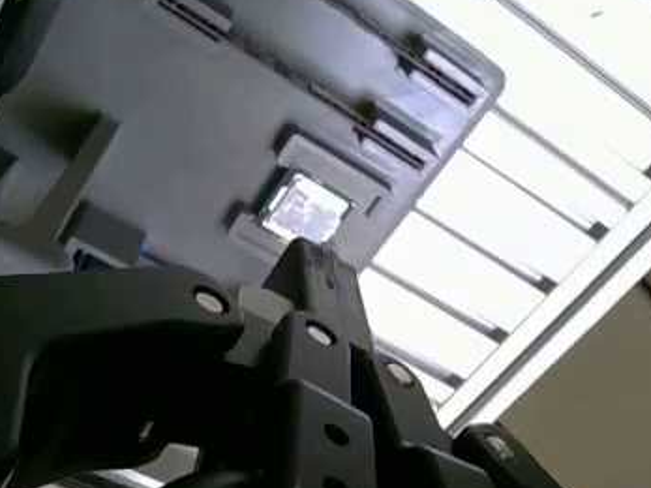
Estimate the distance from the camera to the surface at (51, 45).
1. 32.9 centimeters 2. 68.5 centimeters

1

Estimate the distance from the camera to the surface at (561, 284).
1. 41.3 centimeters 2. 72.7 centimeters

1

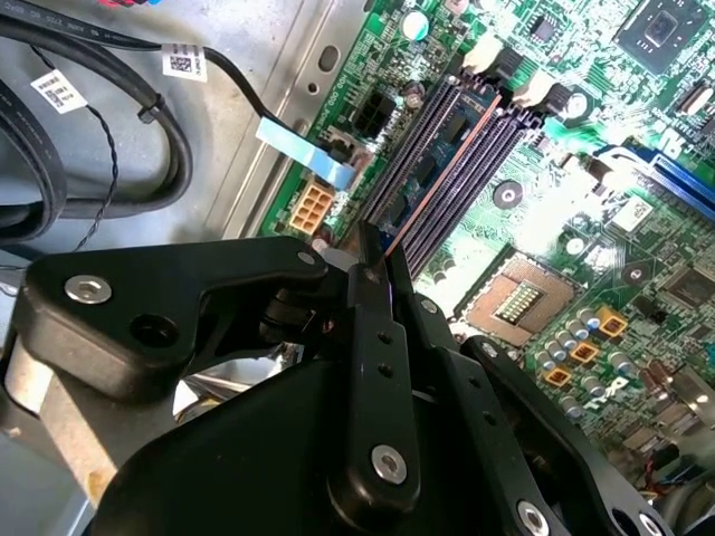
Estimate the distance from the camera to the surface at (219, 438).
1. 6.3 centimeters 2. 3.5 centimeters 3. 11.2 centimeters

1

Estimate the distance from the camera to the surface at (509, 153).
1. 16.1 centimeters 2. 25.0 centimeters

1

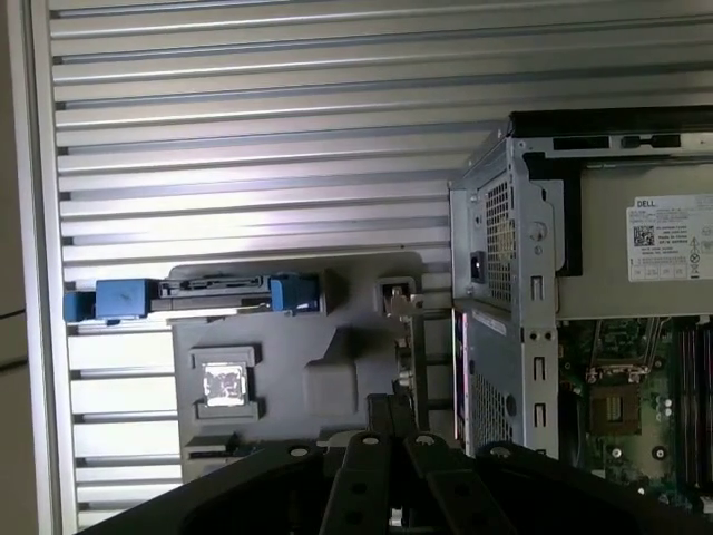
Estimate the distance from the camera to the surface at (159, 104).
1. 63.0 centimeters 2. 38.2 centimeters

2

Estimate the distance from the camera to the surface at (411, 22).
1. 70.3 centimeters 2. 37.4 centimeters

2

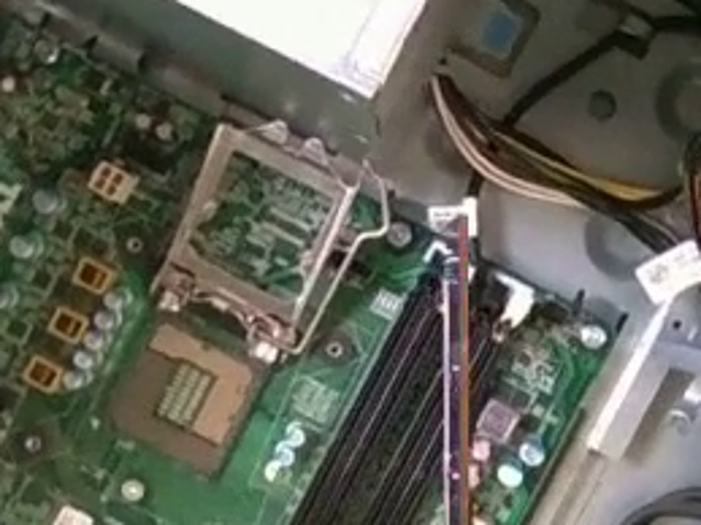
Estimate the distance from the camera to the surface at (288, 106).
1. 13.9 centimeters 2. 62.5 centimeters 3. 29.4 centimeters

3

Estimate the distance from the camera to the surface at (36, 120).
1. 36.2 centimeters 2. 72.3 centimeters

1

